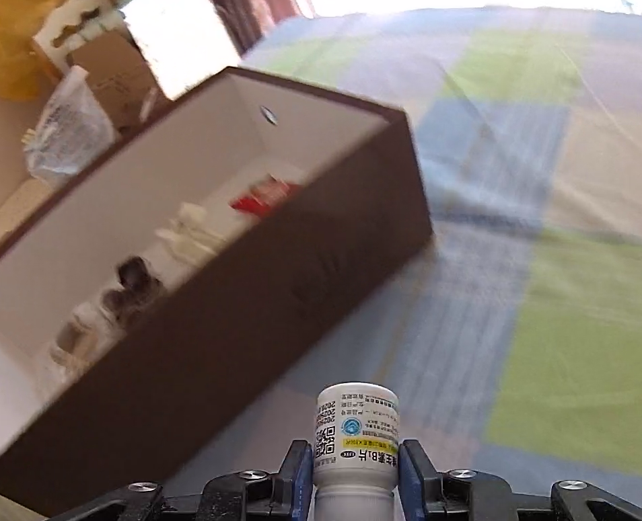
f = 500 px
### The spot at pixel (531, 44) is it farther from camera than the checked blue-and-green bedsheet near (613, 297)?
Yes

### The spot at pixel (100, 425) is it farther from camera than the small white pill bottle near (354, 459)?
Yes

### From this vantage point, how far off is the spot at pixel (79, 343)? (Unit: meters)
The spot at pixel (79, 343) sits about 0.411 m away.

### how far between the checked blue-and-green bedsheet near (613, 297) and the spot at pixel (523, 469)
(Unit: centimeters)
Somewhere around 13.7 cm.

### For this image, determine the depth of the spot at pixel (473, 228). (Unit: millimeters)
Around 384 mm.

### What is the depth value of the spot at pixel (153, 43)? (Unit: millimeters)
Close to 1221 mm.

